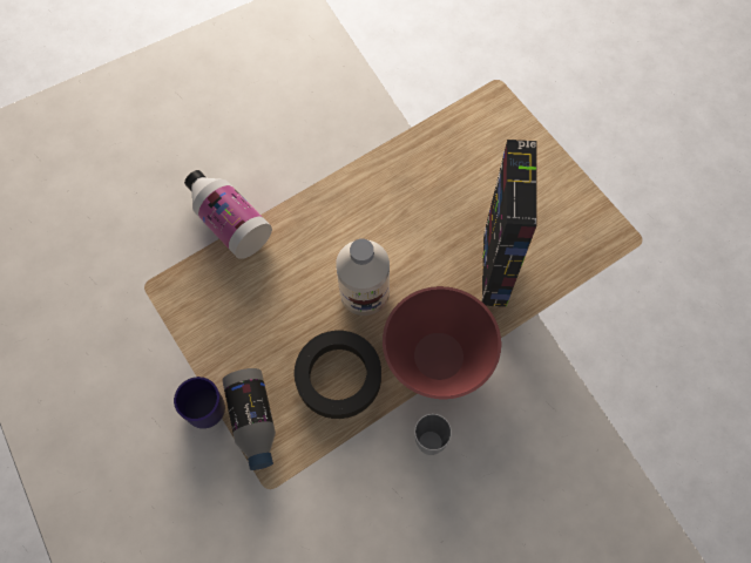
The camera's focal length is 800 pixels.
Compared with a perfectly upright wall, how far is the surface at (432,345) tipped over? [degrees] 90°
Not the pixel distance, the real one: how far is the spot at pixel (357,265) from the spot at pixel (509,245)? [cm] 19.3 cm
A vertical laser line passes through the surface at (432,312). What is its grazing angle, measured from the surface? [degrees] 35°
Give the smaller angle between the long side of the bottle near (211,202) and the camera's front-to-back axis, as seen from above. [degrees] 41°
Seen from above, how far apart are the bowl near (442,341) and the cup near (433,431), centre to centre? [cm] 11.8 cm
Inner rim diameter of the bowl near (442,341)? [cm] 14.4 cm
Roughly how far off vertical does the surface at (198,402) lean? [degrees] 90°
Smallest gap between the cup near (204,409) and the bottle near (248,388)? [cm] 0.5 cm
